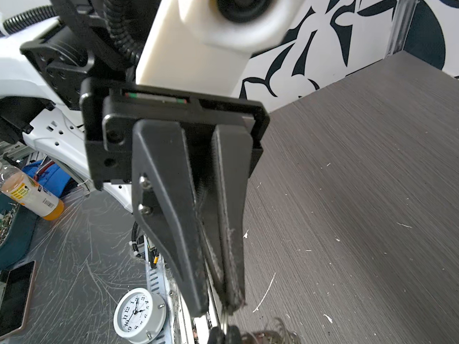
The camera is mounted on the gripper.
Query: In the camera's image, would moving the bottle at (17,186) straight to the left head it toward the round clock?
Result: No.
Query: Scanning this photo from bottom to top, which do you reach first, the bottle at (17,186) or the round clock?
Result: The round clock.
Query: Would shifting the round clock a little to the left in the picture bring it closer to the bottle at (17,186) there?
Result: Yes.
